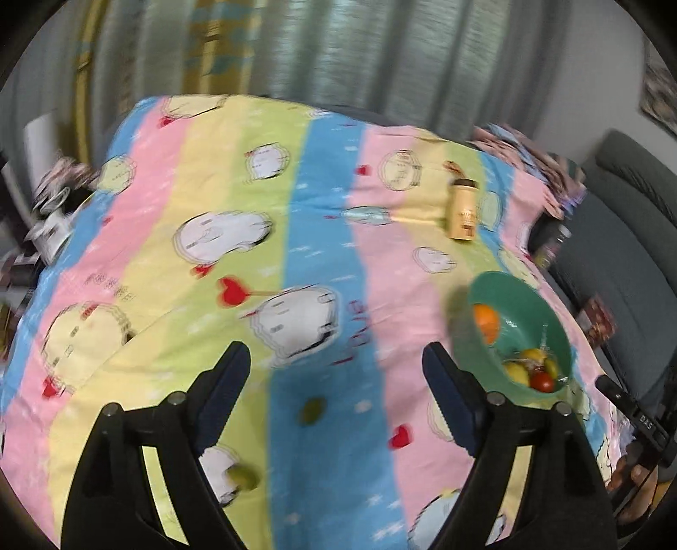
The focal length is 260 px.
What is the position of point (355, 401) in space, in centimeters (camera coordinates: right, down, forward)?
(1.6, 13.0, 24.8)

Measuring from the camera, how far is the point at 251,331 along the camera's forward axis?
0.270m

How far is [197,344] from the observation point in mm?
243

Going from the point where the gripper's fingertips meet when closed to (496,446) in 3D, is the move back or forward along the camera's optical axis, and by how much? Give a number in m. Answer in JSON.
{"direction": "back", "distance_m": 0.083}

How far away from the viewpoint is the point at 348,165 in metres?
0.500

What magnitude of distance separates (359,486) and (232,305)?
250 mm

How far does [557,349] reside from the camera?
285 mm

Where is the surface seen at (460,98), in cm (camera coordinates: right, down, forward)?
(52.8, -78.2, 84.9)

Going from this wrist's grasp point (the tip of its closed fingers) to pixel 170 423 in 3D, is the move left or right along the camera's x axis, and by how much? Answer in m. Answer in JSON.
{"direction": "left", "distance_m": 0.049}

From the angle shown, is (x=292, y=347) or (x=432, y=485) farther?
(x=292, y=347)

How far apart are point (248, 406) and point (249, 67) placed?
971 millimetres

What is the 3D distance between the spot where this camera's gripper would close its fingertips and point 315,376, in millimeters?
145

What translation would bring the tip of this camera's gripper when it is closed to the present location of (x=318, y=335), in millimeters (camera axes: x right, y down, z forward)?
(-25, 35, 171)

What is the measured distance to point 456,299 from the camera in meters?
0.398

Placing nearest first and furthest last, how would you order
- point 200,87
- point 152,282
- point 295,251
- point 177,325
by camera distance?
point 177,325
point 152,282
point 295,251
point 200,87

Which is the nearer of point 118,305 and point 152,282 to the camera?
point 118,305

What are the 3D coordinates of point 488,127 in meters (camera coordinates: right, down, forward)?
(0.511, -0.515, 0.677)

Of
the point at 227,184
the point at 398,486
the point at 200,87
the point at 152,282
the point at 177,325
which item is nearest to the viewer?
the point at 398,486

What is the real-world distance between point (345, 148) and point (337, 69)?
0.501 m

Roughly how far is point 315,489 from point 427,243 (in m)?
0.464

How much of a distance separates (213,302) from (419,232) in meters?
0.425

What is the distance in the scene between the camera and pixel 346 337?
0.309m

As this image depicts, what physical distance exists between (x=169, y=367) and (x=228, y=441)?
0.316ft

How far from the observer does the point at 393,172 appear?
1.682ft

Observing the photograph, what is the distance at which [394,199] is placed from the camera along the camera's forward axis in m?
0.540

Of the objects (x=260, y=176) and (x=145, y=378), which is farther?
(x=260, y=176)

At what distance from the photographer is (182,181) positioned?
42.6cm
